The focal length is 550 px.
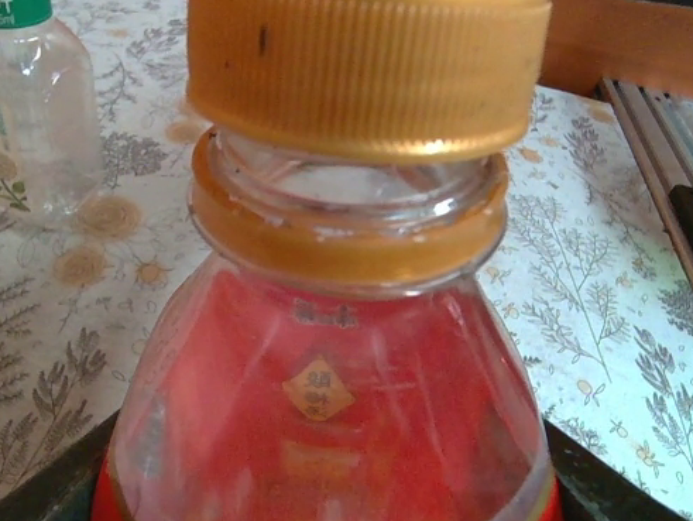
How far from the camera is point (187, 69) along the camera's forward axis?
18.30 inches

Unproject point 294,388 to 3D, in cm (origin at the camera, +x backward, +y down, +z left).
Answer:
(-6.3, 1.5, 0.6)

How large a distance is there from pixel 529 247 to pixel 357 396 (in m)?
0.349

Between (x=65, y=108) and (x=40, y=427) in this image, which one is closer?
(x=40, y=427)

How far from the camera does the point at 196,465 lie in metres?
0.063

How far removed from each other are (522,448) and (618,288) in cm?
34.8

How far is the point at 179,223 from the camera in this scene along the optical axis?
333mm

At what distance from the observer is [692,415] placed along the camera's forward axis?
31.4 cm

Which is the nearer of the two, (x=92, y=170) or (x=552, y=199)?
(x=92, y=170)

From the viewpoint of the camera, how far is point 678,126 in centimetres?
57.3

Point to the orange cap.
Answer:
[369,45]

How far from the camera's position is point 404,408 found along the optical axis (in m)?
0.064

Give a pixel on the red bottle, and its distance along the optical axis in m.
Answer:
[328,432], 0.062 m

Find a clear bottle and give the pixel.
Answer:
(11, 65)

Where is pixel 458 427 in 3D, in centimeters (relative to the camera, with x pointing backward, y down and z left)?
(-6.5, 1.9, -1.3)

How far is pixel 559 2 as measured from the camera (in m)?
0.575

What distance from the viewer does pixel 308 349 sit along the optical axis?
0.207 ft

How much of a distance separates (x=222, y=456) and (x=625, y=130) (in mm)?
586

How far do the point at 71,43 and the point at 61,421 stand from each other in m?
0.184

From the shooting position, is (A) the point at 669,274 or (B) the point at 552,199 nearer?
(A) the point at 669,274
